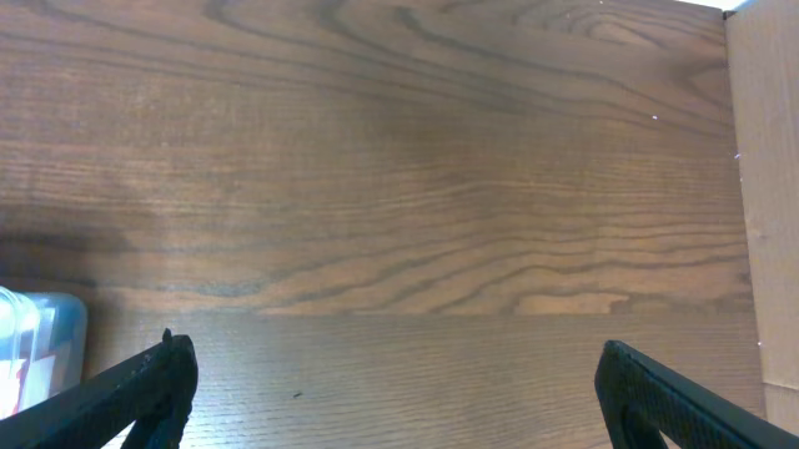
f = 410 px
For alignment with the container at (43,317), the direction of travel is left.
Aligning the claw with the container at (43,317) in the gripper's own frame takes 215 mm left and 82 mm down.
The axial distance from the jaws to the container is 124 mm.
